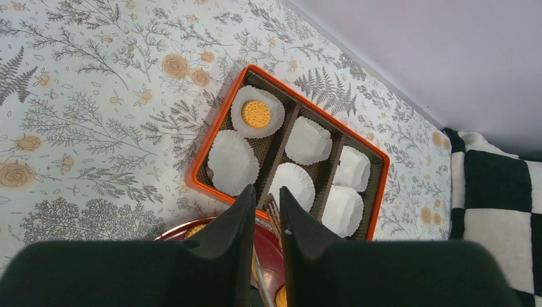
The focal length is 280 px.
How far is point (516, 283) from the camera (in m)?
0.52
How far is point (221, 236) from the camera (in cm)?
8.1
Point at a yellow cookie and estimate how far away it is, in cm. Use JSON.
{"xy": [254, 111], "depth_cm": 45.1}
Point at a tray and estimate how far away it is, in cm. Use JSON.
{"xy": [268, 146], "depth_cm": 45.4}
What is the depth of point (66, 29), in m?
0.36
